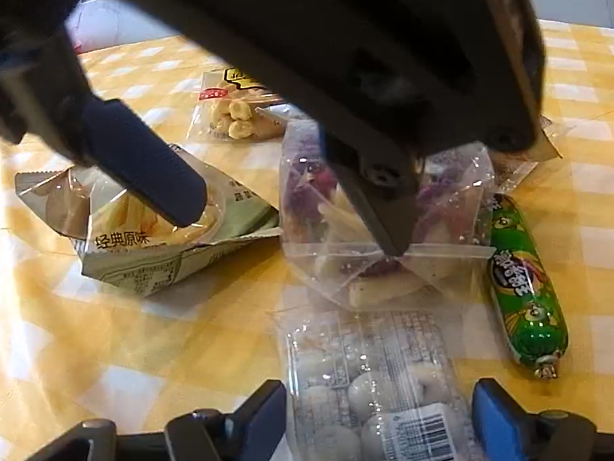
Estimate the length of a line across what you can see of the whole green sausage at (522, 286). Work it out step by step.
Actual size: about 2.2 cm
Opposite edges: (493, 297), (549, 277)
Size in pixels = sqrt((549 - 493)^2 + (297 - 277)^2) = 59 px
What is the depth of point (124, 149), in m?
0.123
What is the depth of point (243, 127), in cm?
28.9
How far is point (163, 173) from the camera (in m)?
0.137
